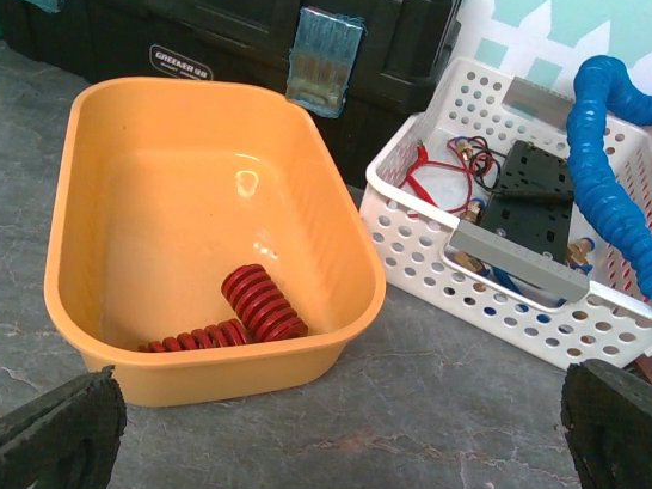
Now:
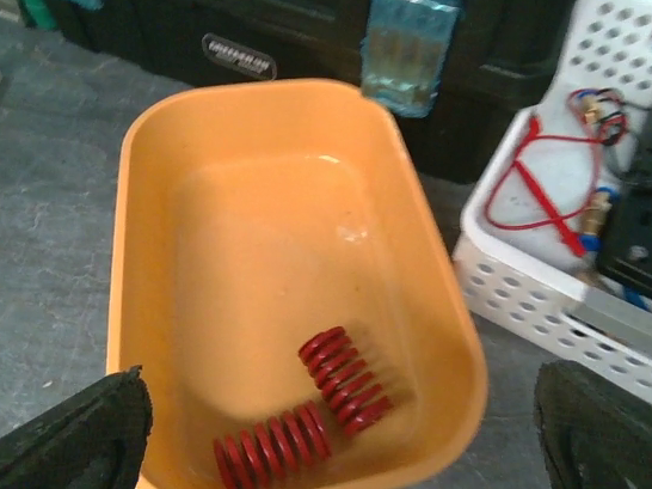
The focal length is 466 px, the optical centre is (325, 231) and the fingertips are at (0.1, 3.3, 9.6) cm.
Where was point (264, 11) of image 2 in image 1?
[210, 23]
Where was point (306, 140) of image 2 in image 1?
[233, 139]
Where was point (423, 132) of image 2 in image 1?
[335, 134]
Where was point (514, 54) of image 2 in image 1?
[404, 67]
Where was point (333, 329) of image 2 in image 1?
[254, 265]
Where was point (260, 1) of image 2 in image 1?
[208, 14]
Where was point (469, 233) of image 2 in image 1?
[372, 182]
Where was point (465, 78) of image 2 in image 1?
[367, 83]
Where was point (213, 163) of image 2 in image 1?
[148, 148]
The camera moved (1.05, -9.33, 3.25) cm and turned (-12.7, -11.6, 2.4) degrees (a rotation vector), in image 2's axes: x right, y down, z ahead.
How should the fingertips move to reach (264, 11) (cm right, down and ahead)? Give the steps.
In image 1: (210, 23)
Lens distortion: small
Without the rotation = (210, 23) rotated by (12.7, 11.6, -2.4) degrees = (287, -103)
Disparity in y = -103 − 11 = -114 px
Pixels from centre = -103 − 231 = -334 px
Depth = (focal length × move down − pixels from centre × move ahead) ÷ disparity = (466 × (-9.33) − (-334) × 3.25) ÷ (-114) = (-4347.78 − (-1085.5)) ÷ (-114) = -3262.28 ÷ (-114) = 28.6 cm
Right of the camera = (x − centre x) × depth ÷ focal length = (264 − 325) × 28.6 ÷ 466 = -3.7 cm
Down from the camera = (y − centre y) × depth ÷ focal length = (11 − 231) × 28.6 ÷ 466 = -13.5 cm
Offset = (right, down, depth) − fingertips = (-3.7, -13.5, 28.6) − (0.1, 3.3, 9.6) = (-3.8, -16.8, 19.0) cm
If I closed now, would that point be between the fingertips? no
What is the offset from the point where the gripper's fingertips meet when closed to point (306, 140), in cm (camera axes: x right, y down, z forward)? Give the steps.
In image 1: (233, 139)
Lens distortion: small
Without the rotation = (233, 139) rotated by (12.7, 11.6, -2.4) degrees = (320, 30)
Disparity in y = 30 − 140 = -110 px
Pixels from centre = 30 − 231 = -201 px
Depth = (focal length × move down − pixels from centre × move ahead) ÷ disparity = (466 × (-9.33) − (-201) × 3.25) ÷ (-110) = (-4347.78 − (-653.25)) ÷ (-110) = -3694.53 ÷ (-110) = 33.6 cm
Right of the camera = (x − centre x) × depth ÷ focal length = (306 − 325) × 33.6 ÷ 466 = -1.4 cm
Down from the camera = (y − centre y) × depth ÷ focal length = (140 − 231) × 33.6 ÷ 466 = -6.6 cm
Offset = (right, down, depth) − fingertips = (-1.4, -6.6, 33.6) − (0.1, 3.3, 9.6) = (-1.5, -9.9, 24.0) cm
If I closed now, would that point be between the fingertips? no
